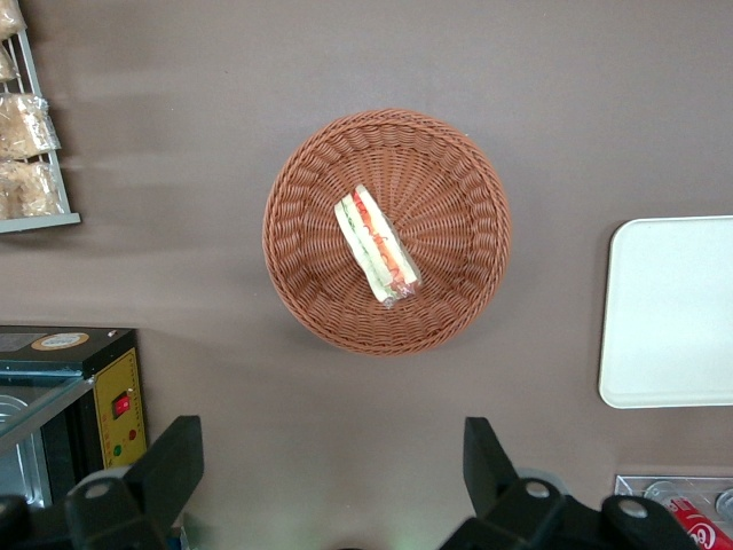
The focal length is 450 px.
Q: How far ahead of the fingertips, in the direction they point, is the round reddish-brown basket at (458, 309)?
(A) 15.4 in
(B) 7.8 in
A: A
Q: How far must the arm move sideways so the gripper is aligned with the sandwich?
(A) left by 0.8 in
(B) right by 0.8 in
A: B
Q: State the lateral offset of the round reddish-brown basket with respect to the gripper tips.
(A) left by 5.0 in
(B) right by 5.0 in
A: B
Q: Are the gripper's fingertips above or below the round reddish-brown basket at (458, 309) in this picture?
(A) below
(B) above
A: A
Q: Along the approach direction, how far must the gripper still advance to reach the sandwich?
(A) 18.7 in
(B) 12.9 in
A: B
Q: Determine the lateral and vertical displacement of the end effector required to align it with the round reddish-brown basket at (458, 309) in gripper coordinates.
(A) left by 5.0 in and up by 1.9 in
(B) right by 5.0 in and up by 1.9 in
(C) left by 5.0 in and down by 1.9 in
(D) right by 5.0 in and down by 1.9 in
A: D
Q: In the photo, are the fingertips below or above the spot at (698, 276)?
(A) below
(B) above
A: A
